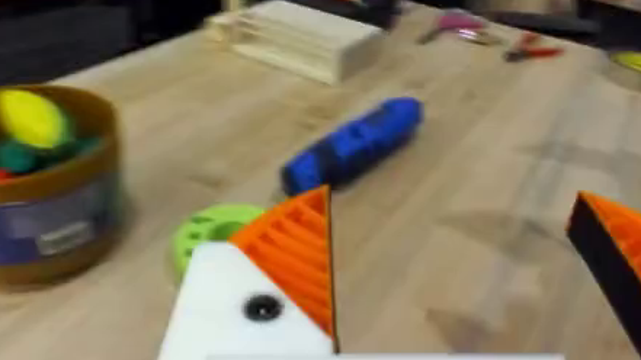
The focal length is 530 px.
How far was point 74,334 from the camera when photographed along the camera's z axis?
35.4cm

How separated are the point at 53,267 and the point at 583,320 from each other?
38.7 centimetres

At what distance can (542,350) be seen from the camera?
1.215 feet

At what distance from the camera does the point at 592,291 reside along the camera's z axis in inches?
16.52

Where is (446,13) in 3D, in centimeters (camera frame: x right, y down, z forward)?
(23.2, -30.5, 96.0)

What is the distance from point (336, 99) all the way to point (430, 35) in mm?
294

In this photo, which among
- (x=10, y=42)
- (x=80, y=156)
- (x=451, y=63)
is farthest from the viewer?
(x=10, y=42)

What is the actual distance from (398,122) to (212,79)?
268mm

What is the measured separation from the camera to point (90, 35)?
3.024 metres

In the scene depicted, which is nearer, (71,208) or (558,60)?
(71,208)

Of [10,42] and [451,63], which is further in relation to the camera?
[10,42]

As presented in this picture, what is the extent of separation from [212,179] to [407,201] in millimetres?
186

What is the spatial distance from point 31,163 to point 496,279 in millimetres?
359

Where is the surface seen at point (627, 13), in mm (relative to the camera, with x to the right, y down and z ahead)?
(1218, -661, 2069)

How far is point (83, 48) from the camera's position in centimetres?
286.3

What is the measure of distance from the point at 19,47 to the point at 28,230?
295.3cm

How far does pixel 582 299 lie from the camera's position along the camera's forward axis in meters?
0.412

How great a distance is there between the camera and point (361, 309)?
1.272ft

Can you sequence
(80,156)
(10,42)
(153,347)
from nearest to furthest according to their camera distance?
(153,347)
(80,156)
(10,42)

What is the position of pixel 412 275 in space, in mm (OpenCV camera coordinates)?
(73, 75, 420)

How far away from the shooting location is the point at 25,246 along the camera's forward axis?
35.1cm

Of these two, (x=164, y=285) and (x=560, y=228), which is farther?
(x=560, y=228)

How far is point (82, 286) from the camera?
0.387 metres
